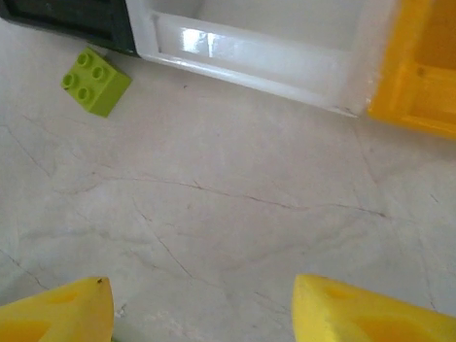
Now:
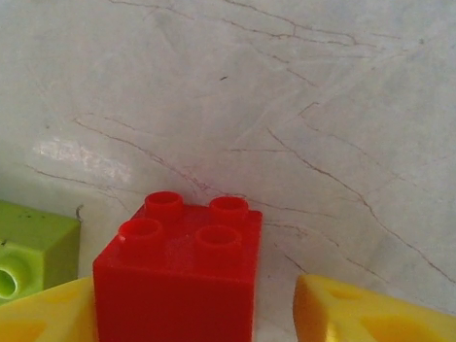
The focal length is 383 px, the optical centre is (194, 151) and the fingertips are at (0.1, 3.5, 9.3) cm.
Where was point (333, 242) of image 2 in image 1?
out of view
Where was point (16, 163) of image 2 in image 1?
out of view
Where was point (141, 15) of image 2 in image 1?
[220, 291]
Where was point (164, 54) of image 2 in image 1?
[229, 311]
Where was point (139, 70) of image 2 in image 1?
[217, 316]
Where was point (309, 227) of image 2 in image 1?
out of view
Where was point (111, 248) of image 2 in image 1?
out of view
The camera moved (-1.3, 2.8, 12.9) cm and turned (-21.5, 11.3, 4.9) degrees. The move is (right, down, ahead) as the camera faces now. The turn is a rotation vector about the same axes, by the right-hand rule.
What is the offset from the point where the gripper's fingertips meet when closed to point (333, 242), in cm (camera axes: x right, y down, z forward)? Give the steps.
In image 1: out of view, so can't triangulate
Estimated depth ≈ 9.5 cm
Right of the camera = (x - centre x) · depth / focal length = (333 - 194) · 9.5 / 383 = 3.4 cm
Down from the camera = (y - centre y) · depth / focal length = (242 - 151) · 9.5 / 383 = 2.3 cm
Offset = (right, down, depth) - fingertips = (3.4, 2.3, 9.5) - (0.1, 3.5, 9.3) = (3.3, -1.2, 0.2) cm
Would the fingertips close on that exact spot? maybe
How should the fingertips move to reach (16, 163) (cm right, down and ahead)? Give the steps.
In image 1: out of view, so can't triangulate
Estimated depth ≈ 10.9 cm
Right of the camera = (x - centre x) · depth / focal length = (16 - 194) · 10.9 / 383 = -5.1 cm
Down from the camera = (y - centre y) · depth / focal length = (163 - 151) · 10.9 / 383 = 0.3 cm
Offset = (right, down, depth) - fingertips = (-5.1, 0.3, 10.9) - (0.1, 3.5, 9.3) = (-5.2, -3.2, 1.6) cm
Would the fingertips close on that exact spot? no
